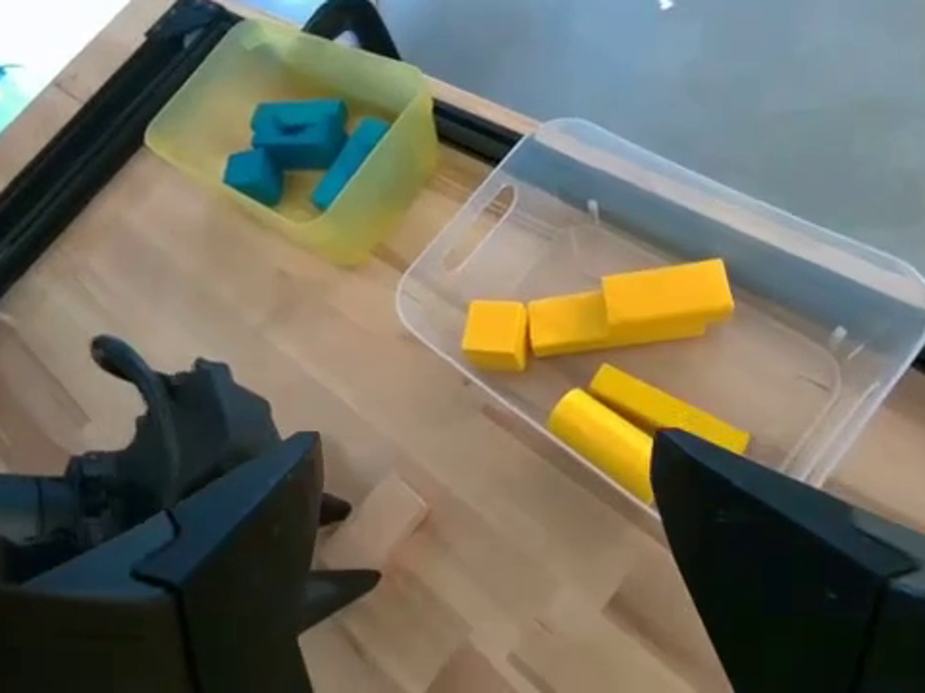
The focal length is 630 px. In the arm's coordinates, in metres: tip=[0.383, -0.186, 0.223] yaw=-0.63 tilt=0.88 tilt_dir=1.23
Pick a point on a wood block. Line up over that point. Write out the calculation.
Wood block: pixel (390, 513)
Where the gripper would land: (607, 590)
Gap right in the picture ≈ -0.111 m
Gap up in the picture ≈ 0.044 m
Picture right, in the arm's axes = (cos(yaw), sin(yaw)) = (cos(-0.63), sin(-0.63)) = (0.808, -0.589)
Picture up, in the arm's axes = (-sin(yaw), cos(yaw)) = (0.589, 0.808)
Move = gap right * picture right + gap up * picture up = -0.111 * (0.808, -0.589) + 0.044 * (0.589, 0.808) = (-0.064, 0.101) m
New position = tip + move = (0.383, -0.186) + (-0.064, 0.101) = (0.319, -0.085) m
Distance to move = sqrt((-0.064)^2 + 0.101^2) = 0.120 m
Lined up before the move (within 0.02 m)? 0.120 >= 0.02, so no
